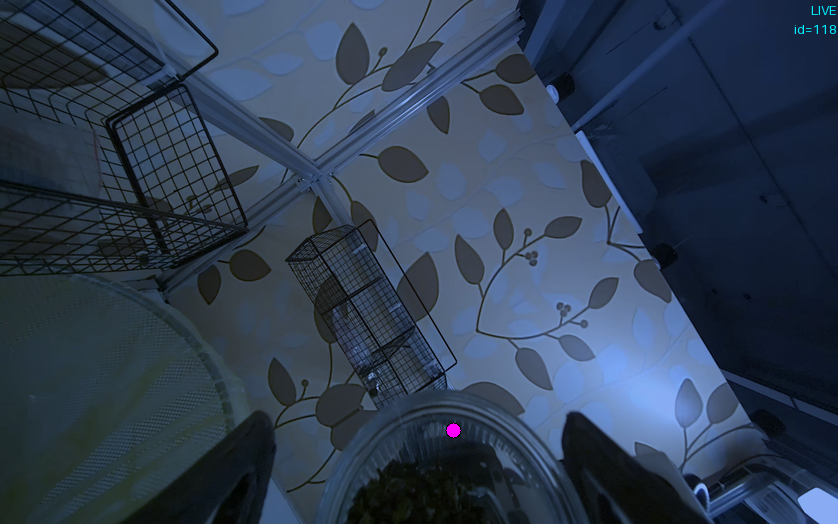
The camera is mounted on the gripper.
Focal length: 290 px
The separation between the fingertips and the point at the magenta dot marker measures 1.2 cm.
